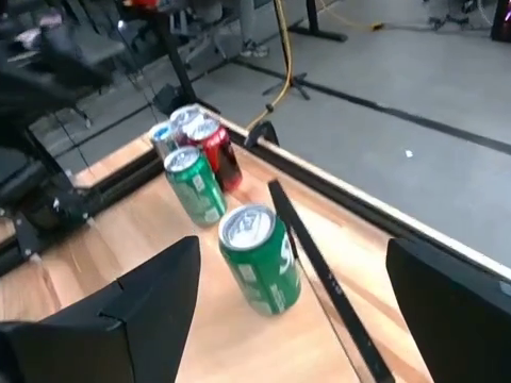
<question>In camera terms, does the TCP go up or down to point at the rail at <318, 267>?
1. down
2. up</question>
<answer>1. down</answer>
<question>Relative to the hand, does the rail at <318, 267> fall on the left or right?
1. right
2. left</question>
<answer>1. right</answer>
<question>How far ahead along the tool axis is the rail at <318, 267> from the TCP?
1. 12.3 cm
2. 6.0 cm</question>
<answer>1. 12.3 cm</answer>
